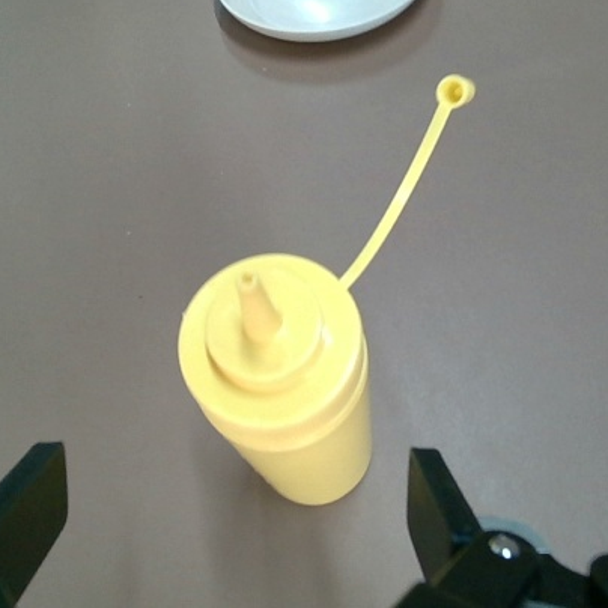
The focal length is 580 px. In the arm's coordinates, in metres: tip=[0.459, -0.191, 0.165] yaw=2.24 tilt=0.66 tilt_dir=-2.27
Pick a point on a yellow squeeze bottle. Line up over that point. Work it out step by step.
Yellow squeeze bottle: pixel (282, 375)
Where the gripper would land: (309, 519)
Error right in the image ~ 0.012 m (measured in the arm's xy plane; from this camera angle, the point appears left of the landing spot)
Error up in the image ~ 0.023 m
Image right, in the arm's axes = (cos(yaw), sin(yaw)) = (cos(2.24), sin(2.24)) = (-0.620, 0.784)
Image up, in the arm's axes = (-sin(yaw), cos(yaw)) = (-0.784, -0.620)
Move = error right * image right + error up * image up = 0.012 * (-0.620, 0.784) + 0.023 * (-0.784, -0.620) = (-0.025, -0.005) m
Goal = tip + move = (0.459, -0.191) + (-0.025, -0.005) = (0.434, -0.196) m
Length of the move = sqrt((-0.025)**2 + (-0.005)**2) = 0.025 m
Lined up before moving (within 0.02 m)? 0.025 >= 0.02, so no
